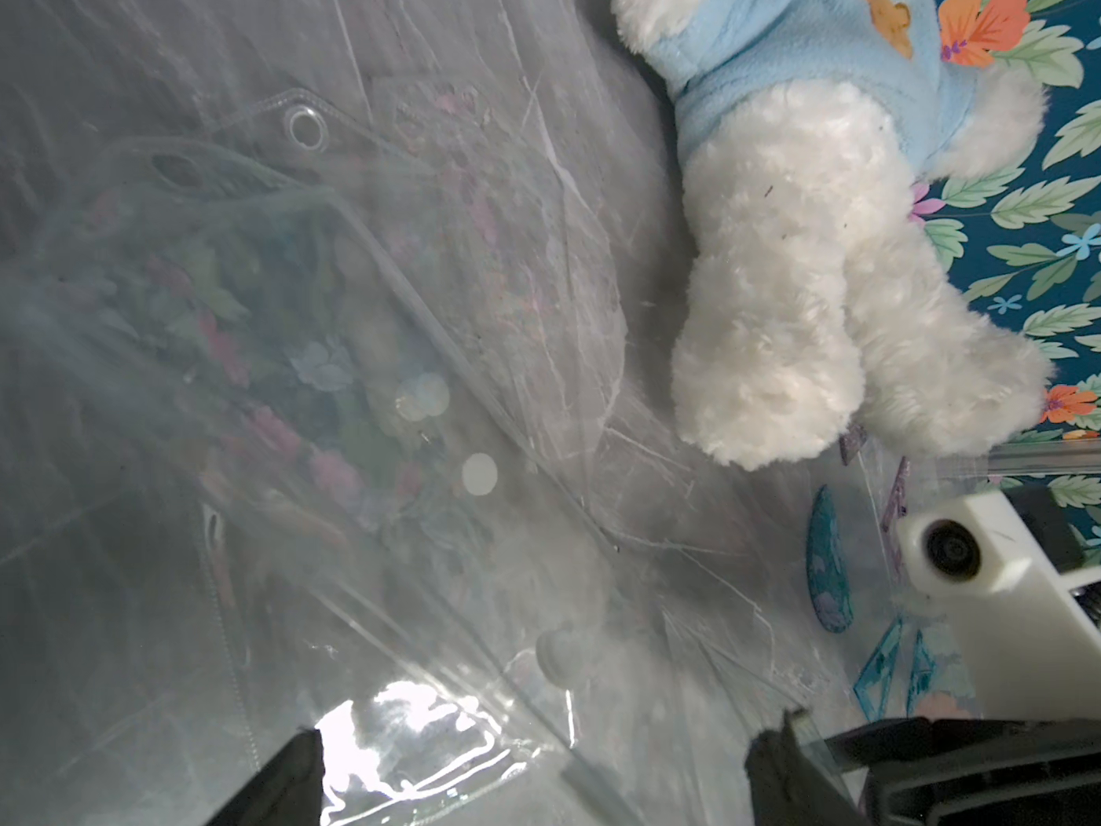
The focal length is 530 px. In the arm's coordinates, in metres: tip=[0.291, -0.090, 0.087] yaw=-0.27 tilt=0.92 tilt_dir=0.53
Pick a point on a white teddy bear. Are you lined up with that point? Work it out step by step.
White teddy bear: pixel (842, 94)
Where the gripper would land if lowered vertically: (368, 676)
Offset right in the image: about 0.142 m
Offset up in the image: about 0.198 m
Image right, in the arm's axes = (cos(yaw), sin(yaw)) = (cos(-0.27), sin(-0.27)) = (0.964, -0.267)
Image up, in the arm's axes = (-sin(yaw), cos(yaw)) = (0.267, 0.964)
Move = offset right * image right + offset up * image up = 0.142 * (0.964, -0.267) + 0.198 * (0.267, 0.964) = (0.190, 0.153) m
New position = tip + move = (0.291, -0.090) + (0.190, 0.153) = (0.481, 0.063) m
Length of the move = sqrt(0.190^2 + 0.153^2) = 0.244 m
Lined up (within 0.02 m)? 0.244 >= 0.02, so no
